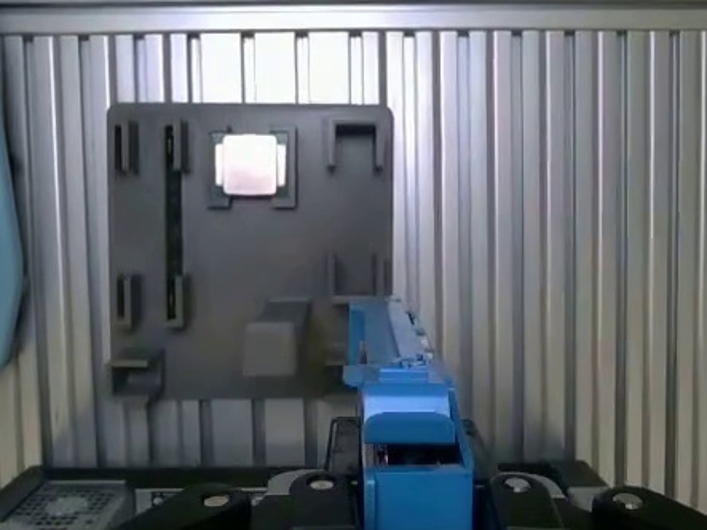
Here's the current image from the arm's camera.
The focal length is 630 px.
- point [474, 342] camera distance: 47.5 cm
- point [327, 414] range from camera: 48.1 cm
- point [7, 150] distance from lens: 42.3 cm
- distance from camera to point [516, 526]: 9.5 cm
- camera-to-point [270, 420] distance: 47.9 cm
